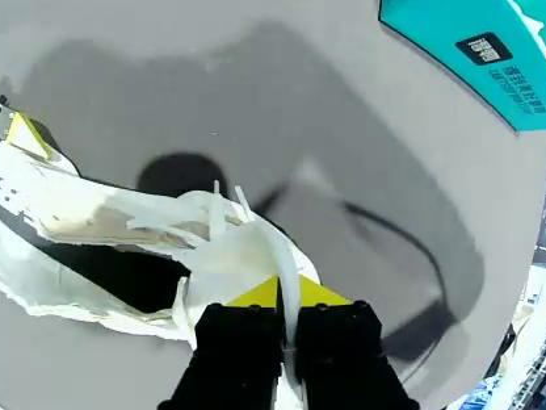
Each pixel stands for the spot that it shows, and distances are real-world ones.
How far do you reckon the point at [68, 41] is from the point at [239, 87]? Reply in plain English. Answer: 160 millimetres
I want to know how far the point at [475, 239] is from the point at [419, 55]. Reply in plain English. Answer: I get 272 millimetres.
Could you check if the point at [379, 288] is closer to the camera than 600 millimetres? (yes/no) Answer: Yes.
